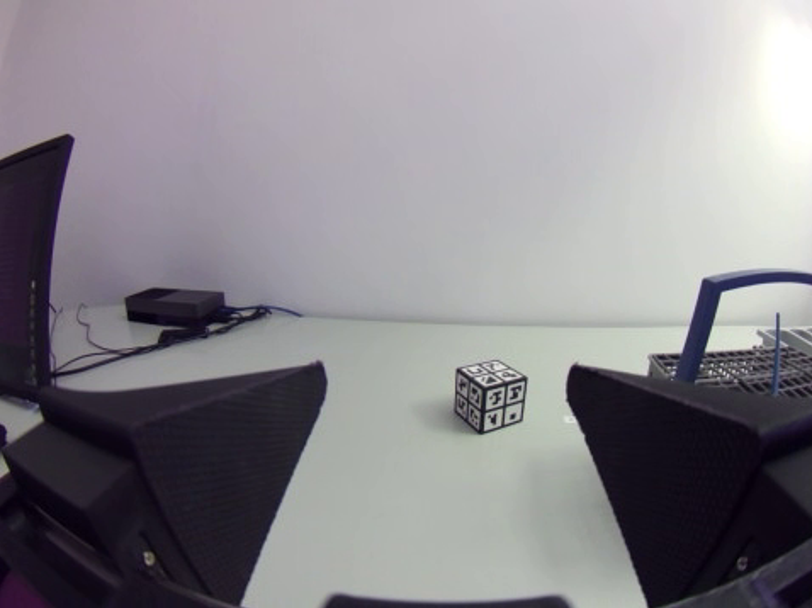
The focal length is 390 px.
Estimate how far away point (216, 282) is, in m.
0.830
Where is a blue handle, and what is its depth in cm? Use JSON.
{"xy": [721, 282], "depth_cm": 23.5}
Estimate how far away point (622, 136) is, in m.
0.730
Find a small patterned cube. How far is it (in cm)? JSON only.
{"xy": [490, 384], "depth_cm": 40.3}
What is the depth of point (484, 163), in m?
0.756
